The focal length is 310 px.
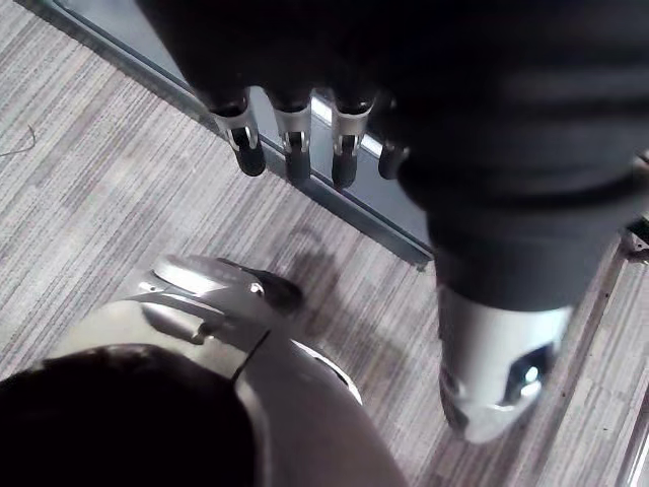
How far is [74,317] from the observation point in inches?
19.88

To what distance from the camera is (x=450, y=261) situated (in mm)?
78

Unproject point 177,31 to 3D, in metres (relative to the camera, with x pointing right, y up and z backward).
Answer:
(-0.037, 0.052, -0.073)

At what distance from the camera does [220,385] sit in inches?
6.49

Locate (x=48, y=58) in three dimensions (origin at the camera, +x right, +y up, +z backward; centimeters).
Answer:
(-48.9, 33.1, -51.9)

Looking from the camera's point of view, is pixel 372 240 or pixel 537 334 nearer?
pixel 537 334

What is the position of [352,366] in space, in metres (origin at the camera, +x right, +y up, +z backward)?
(0.035, -0.214, -0.576)

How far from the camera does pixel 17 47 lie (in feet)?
1.682

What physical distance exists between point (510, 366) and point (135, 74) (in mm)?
689

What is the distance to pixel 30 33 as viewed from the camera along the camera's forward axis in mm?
518

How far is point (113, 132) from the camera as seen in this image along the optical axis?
0.531 m

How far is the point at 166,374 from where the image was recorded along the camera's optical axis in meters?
0.164

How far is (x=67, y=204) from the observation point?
20.14 inches

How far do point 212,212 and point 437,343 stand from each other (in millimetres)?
491

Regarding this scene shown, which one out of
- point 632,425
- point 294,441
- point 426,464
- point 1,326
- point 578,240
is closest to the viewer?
point 578,240

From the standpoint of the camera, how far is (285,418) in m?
0.155

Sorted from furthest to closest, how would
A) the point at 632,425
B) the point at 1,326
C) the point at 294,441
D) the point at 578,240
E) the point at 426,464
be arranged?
the point at 632,425, the point at 426,464, the point at 1,326, the point at 294,441, the point at 578,240

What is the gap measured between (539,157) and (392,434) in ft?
2.119

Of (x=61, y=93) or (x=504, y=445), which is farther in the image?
(x=504, y=445)

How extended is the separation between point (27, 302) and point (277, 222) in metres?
0.419

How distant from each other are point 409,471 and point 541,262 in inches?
26.25

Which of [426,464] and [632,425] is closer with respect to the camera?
[426,464]

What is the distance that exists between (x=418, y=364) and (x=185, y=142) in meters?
0.597
